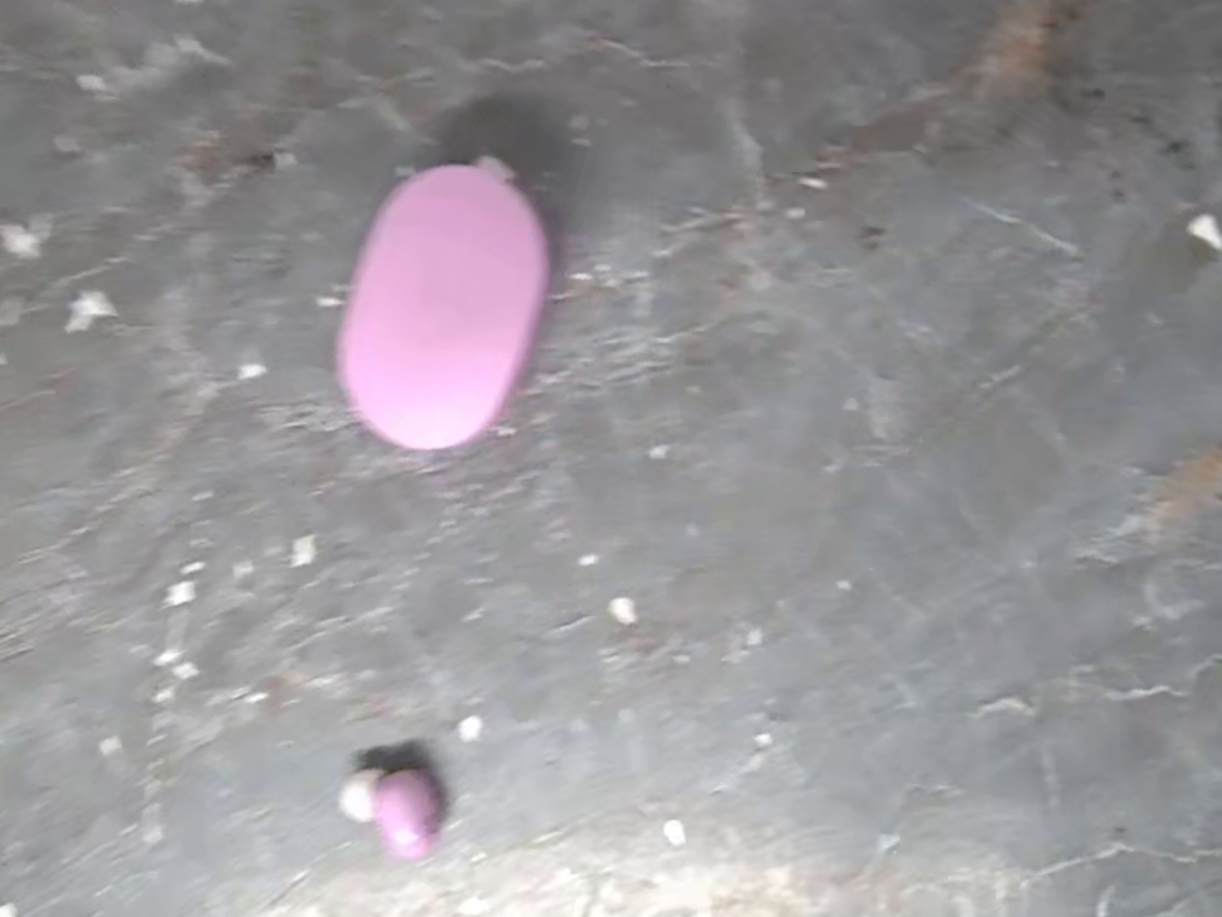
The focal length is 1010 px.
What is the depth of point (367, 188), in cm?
24.8
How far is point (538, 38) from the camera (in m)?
0.236
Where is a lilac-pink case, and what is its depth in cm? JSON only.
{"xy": [457, 264], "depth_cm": 22.2}
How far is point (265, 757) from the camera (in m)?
0.277
